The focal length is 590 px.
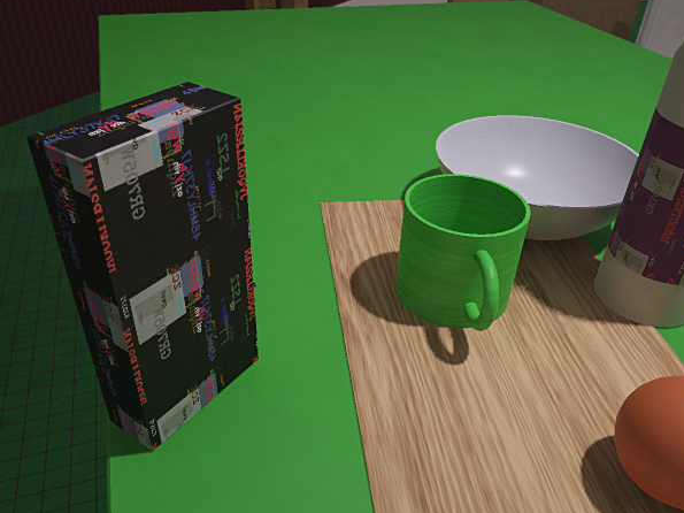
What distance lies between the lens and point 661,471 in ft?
0.950

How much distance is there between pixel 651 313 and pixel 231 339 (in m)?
0.306

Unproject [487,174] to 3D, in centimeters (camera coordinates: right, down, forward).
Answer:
(15.0, -8.5, 60.5)

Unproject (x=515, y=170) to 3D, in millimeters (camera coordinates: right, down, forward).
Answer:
(181, -89, 612)

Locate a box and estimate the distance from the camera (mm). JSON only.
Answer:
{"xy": [156, 250], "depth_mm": 285}

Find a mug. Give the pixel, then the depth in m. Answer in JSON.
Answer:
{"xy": [458, 258], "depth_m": 0.397}

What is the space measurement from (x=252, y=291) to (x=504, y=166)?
35.3 centimetres

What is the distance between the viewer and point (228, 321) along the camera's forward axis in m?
0.355

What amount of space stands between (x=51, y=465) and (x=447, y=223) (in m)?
1.128

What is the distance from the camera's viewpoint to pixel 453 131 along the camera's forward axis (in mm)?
581

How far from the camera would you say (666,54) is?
6.507ft

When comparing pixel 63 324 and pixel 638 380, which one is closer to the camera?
pixel 638 380

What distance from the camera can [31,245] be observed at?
188.7cm

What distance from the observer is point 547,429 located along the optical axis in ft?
1.176

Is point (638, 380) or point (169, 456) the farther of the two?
point (638, 380)

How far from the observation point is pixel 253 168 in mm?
633

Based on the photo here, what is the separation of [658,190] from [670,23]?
6.270 feet

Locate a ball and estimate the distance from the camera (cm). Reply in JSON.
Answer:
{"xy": [671, 441], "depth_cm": 28.7}

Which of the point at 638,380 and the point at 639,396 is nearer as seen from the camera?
the point at 639,396

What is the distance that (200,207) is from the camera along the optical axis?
0.300 meters

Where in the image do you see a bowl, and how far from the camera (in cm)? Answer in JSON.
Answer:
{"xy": [544, 169], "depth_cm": 60.8}
